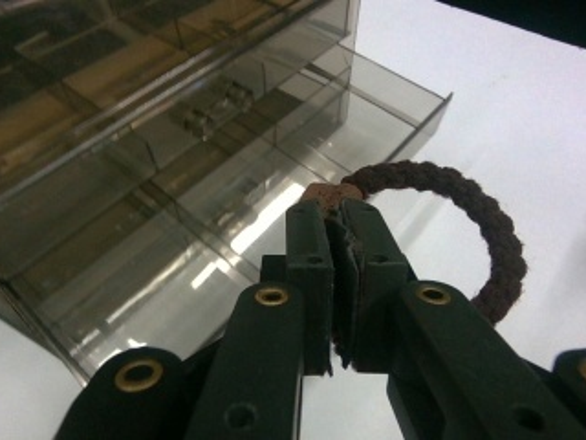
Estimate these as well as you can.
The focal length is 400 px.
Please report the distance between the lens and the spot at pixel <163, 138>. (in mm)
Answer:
168 mm
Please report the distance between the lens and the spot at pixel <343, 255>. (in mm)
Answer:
86 mm
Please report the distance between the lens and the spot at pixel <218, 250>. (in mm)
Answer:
236 mm
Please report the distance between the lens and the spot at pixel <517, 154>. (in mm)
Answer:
282 mm
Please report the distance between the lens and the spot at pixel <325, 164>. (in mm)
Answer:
278 mm
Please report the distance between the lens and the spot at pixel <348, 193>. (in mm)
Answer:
101 mm
